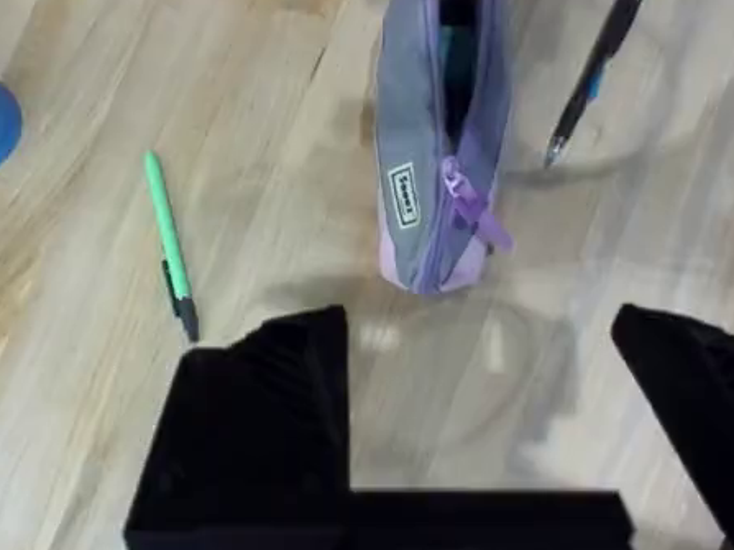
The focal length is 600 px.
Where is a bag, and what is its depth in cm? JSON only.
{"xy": [442, 84], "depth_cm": 34.4}
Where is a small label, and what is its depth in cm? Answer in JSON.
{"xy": [403, 174], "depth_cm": 37.2}
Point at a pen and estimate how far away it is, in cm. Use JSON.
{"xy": [629, 2], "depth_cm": 43.0}
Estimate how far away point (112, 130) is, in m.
0.455
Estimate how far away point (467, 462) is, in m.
0.413
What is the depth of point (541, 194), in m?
0.428
